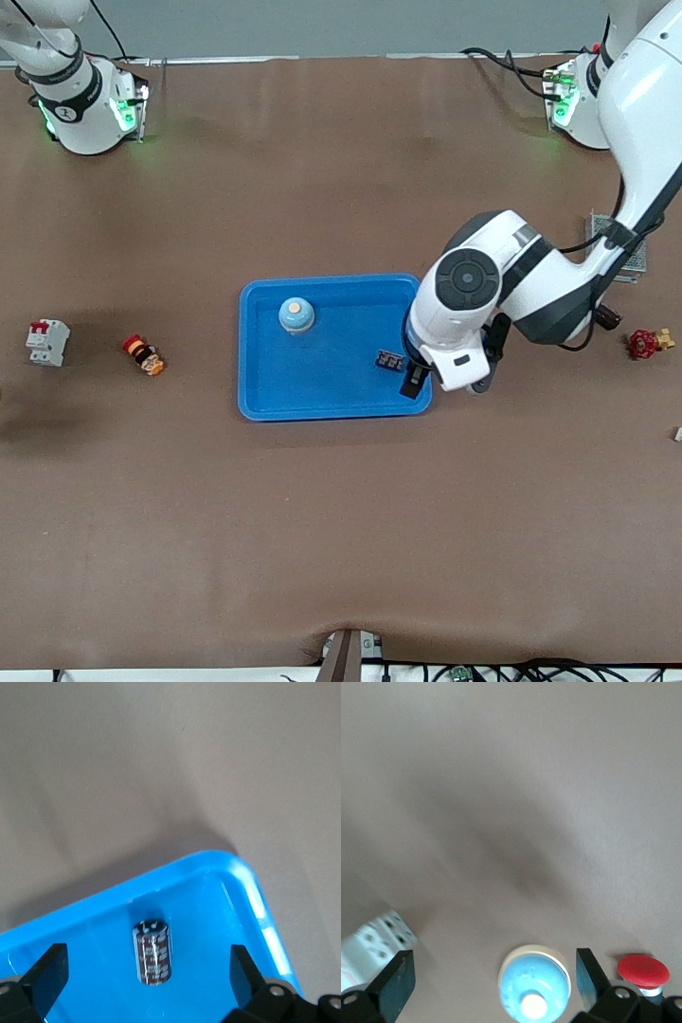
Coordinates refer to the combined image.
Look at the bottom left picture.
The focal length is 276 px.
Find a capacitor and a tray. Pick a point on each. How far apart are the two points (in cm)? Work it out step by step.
Capacitor: pixel (153, 952), depth: about 21.9 cm
Tray: pixel (221, 896), depth: about 23.4 cm
Gap across the image: about 7.1 cm
Depth gap = 23.4 - 21.9 = 1.5 cm
Straight-line distance = sqrt(gap across the image^2 + depth gap^2) = sqrt(7.1^2 + 1.5^2) = 7.3 cm
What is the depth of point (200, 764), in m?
0.215
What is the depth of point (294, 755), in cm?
20.9
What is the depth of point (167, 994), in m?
0.259
